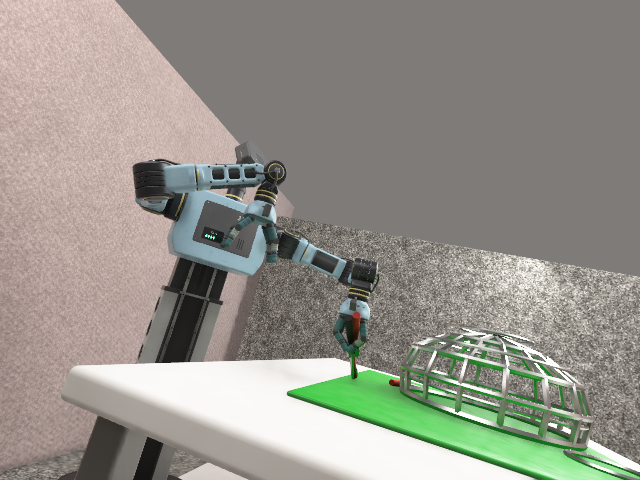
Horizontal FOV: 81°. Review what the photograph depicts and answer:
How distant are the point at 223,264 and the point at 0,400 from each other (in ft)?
3.948

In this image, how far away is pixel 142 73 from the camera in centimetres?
191.9

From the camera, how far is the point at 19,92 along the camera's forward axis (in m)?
1.412

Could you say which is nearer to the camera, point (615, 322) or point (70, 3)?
point (70, 3)

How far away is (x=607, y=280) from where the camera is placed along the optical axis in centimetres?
260.4

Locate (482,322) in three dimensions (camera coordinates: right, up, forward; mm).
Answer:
(1191, -605, 2731)

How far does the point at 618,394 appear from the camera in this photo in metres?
2.405

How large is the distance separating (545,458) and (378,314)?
223.5 cm

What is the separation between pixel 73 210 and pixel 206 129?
1047mm

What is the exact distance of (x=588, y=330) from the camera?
2.548 metres

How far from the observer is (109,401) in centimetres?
49.7

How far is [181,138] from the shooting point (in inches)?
89.22

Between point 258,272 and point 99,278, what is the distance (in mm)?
1746

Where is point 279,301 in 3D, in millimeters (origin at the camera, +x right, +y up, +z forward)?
(-346, -525, 3180)

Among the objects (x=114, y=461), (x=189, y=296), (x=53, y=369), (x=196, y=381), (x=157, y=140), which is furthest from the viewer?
(x=157, y=140)

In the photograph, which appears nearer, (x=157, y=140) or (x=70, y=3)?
(x=70, y=3)

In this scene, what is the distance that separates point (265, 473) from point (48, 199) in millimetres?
1652

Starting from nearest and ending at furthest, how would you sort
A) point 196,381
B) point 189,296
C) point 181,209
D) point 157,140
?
point 196,381
point 181,209
point 189,296
point 157,140

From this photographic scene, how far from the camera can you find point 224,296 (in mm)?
3048

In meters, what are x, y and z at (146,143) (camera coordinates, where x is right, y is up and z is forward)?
(-0.942, 0.524, 2.022)

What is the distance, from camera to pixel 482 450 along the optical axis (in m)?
0.632

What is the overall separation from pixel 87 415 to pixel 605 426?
3087mm

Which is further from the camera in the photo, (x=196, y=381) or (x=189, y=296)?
(x=189, y=296)
